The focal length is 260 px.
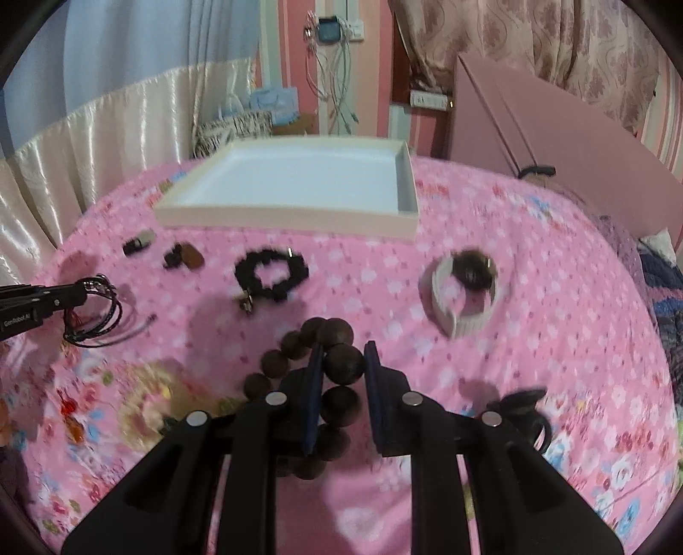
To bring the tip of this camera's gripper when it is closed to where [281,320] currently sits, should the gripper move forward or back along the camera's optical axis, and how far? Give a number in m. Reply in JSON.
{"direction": "forward", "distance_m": 0.073}

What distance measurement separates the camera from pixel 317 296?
0.219 meters

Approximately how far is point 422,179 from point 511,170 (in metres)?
0.736

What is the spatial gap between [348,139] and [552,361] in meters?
0.428

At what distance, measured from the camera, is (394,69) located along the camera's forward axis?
2.440 ft

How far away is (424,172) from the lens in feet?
1.243

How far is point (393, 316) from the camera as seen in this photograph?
0.204 m

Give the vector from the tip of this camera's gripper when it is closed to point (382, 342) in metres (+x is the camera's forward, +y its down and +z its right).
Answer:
(0.059, 0.009, 0.028)

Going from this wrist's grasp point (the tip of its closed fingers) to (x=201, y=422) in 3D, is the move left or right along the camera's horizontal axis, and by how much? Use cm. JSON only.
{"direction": "left", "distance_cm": 4.4}

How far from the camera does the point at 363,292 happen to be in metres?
0.222

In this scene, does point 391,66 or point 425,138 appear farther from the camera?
point 425,138

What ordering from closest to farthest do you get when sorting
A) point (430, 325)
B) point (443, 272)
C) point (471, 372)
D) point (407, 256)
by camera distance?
point (471, 372) < point (430, 325) < point (443, 272) < point (407, 256)

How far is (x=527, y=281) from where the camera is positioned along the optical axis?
0.724 ft

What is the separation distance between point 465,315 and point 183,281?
26.5cm

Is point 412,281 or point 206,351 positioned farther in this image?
point 412,281

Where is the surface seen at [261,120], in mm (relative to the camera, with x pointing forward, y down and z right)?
(648, -471, -240)

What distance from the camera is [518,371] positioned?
16.1 cm

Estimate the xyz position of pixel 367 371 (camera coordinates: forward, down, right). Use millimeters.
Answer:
(101, 36, 10)

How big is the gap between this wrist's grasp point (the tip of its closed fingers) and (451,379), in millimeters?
89

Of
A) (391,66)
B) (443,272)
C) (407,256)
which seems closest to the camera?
(443,272)

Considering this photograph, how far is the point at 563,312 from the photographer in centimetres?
19.3

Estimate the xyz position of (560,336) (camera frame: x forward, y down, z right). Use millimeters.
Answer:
(176, 52, 200)

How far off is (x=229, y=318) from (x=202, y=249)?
11.1cm

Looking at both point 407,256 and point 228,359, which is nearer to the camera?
point 228,359

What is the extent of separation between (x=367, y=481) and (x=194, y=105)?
86.8cm

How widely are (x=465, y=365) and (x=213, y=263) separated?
249 millimetres

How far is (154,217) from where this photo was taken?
0.314 meters
